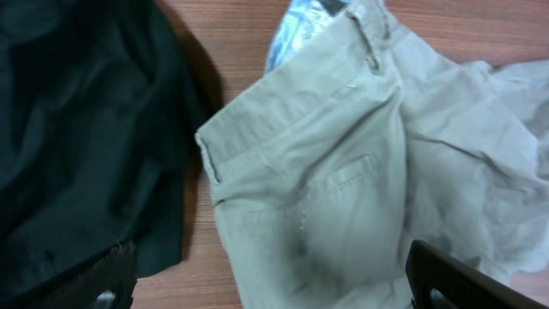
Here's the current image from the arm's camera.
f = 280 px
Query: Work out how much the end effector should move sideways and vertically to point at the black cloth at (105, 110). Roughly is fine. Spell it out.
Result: five inches to the left and zero inches up
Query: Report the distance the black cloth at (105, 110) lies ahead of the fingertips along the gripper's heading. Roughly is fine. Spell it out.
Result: five inches
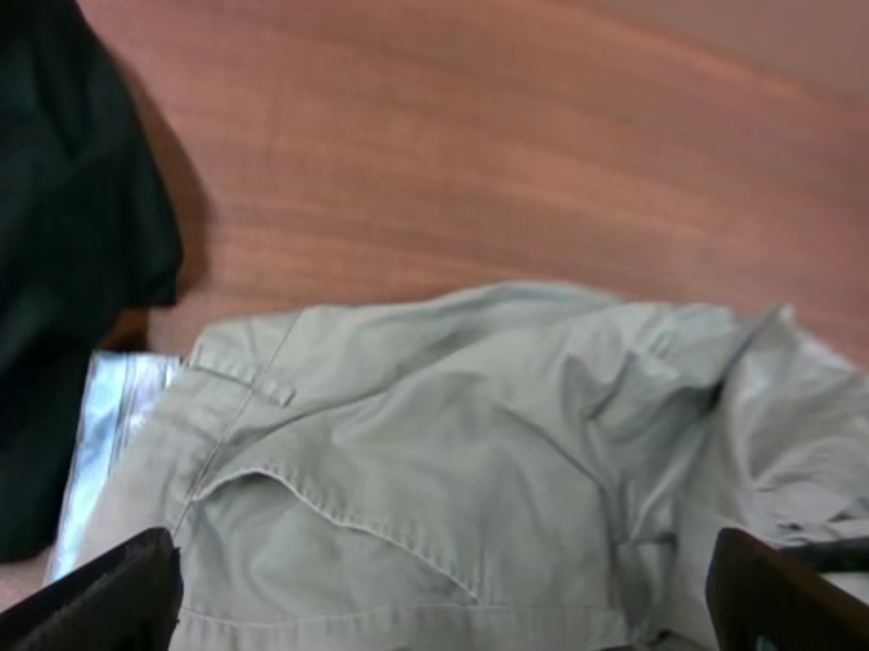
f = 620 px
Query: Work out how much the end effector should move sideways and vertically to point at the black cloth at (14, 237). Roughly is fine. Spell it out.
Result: seven inches to the left and zero inches up
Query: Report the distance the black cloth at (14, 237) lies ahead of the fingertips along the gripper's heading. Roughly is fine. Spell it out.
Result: six inches
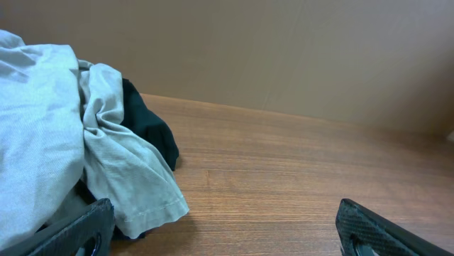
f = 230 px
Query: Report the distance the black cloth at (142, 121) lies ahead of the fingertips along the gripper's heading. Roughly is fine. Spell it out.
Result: nine inches
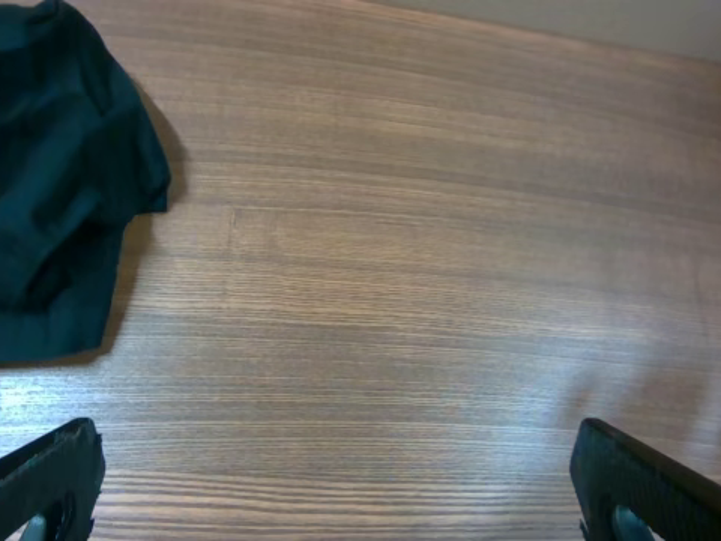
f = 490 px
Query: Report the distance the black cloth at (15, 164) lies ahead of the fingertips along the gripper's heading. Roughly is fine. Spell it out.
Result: eleven inches
